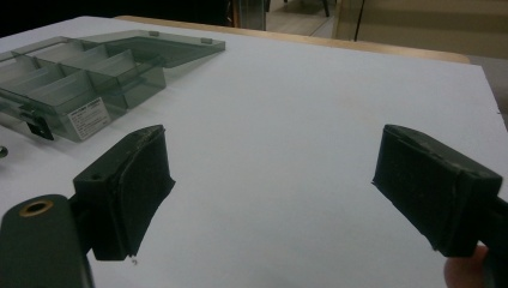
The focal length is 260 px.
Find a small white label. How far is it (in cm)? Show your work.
Location: (89, 117)
Endpoints: (75, 127), (105, 110)
Apparent size = √((105 − 75)² + (127 − 110)²) = 34 px
Physical size ≈ 3.1 cm
Depth = focal length × physical size ÷ apparent size = 260 × 3.1 ÷ 34 = 23.7 cm
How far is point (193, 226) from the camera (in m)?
0.172
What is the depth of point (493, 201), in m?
0.065
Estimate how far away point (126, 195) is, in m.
0.072
